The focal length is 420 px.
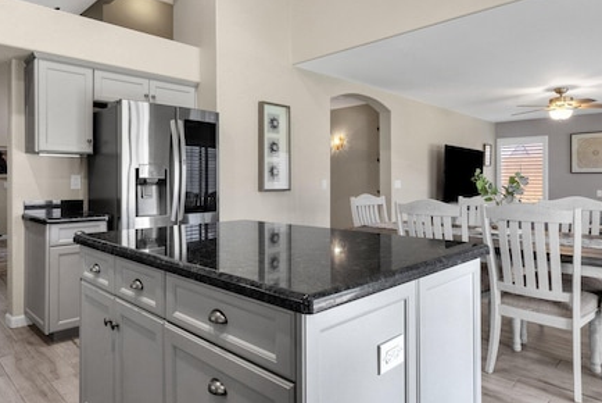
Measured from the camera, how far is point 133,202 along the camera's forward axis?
3226 millimetres

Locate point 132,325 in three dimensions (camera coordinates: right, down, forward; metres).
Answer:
(-0.62, 0.45, 1.54)

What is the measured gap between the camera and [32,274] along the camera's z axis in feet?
10.4

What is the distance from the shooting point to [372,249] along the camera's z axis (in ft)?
4.94

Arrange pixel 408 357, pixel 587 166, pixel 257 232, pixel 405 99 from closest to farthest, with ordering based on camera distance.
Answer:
pixel 408 357
pixel 257 232
pixel 405 99
pixel 587 166

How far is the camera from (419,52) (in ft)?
13.0

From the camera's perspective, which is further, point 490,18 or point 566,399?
point 490,18

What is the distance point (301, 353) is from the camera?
950 mm

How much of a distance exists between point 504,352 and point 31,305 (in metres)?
3.43

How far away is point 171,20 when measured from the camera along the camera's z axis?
17.7ft

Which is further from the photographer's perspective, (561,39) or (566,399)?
(561,39)

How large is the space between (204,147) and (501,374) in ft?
8.84

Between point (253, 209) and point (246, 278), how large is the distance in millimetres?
3131

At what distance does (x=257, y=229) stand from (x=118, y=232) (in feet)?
2.11

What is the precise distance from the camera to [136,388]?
1.53 metres

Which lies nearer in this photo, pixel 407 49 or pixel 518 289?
pixel 518 289

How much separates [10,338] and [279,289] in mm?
3022

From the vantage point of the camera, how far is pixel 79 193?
356 cm

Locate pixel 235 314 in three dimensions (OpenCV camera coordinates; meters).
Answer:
(-0.17, 0.29, 1.11)

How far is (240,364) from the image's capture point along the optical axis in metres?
1.09

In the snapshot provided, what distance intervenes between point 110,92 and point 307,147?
209cm

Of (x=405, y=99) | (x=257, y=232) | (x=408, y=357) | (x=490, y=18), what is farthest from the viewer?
(x=405, y=99)

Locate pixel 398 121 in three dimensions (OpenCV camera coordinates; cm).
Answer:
(136, -112, 595)
